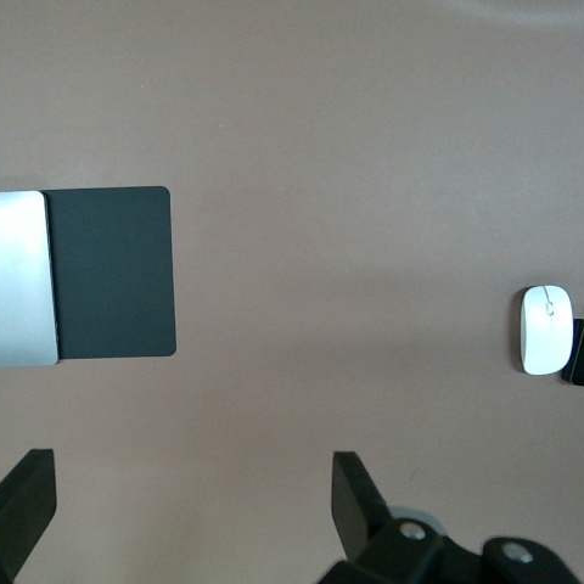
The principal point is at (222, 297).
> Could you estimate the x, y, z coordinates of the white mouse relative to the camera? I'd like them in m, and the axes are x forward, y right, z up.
(0.568, 0.395, -0.017)
